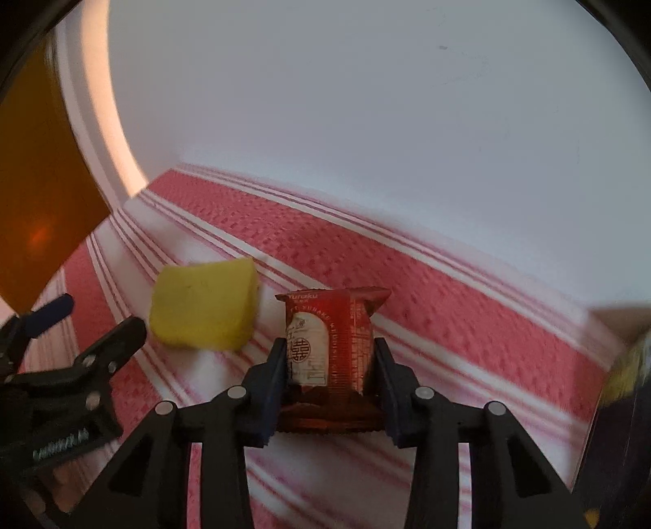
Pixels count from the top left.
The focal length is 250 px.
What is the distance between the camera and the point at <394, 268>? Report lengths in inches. 7.4
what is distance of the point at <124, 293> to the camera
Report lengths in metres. 0.193
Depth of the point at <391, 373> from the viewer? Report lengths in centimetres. 9.3
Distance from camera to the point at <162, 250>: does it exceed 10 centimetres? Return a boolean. True
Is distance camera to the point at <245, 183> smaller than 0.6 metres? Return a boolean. True
